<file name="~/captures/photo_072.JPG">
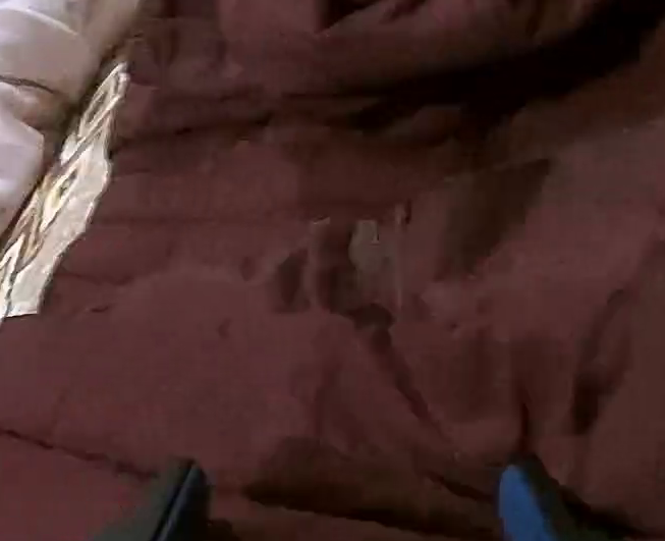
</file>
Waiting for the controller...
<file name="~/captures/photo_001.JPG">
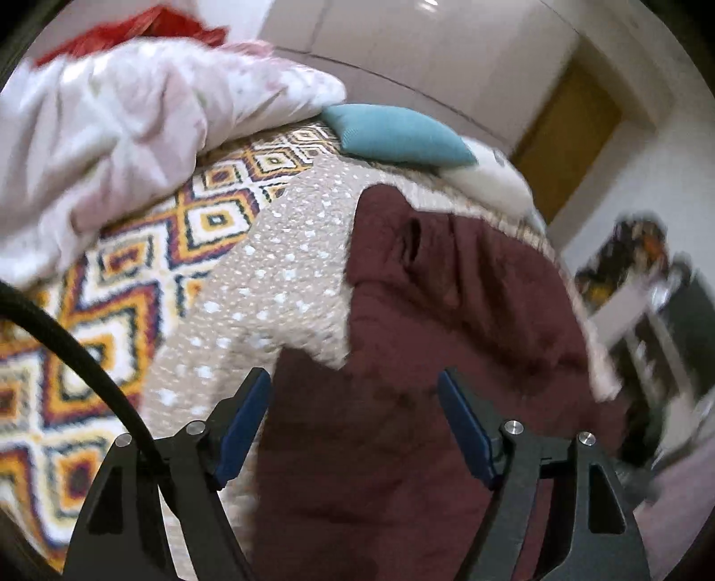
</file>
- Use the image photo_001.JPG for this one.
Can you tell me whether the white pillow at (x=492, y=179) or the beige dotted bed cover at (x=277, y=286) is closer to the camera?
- The beige dotted bed cover
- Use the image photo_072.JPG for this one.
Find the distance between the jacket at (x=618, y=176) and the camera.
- 13.0 centimetres
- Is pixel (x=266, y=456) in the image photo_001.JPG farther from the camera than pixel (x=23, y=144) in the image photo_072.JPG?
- No
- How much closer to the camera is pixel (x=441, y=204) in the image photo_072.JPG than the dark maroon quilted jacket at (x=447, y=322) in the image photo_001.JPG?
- 16.9 centimetres
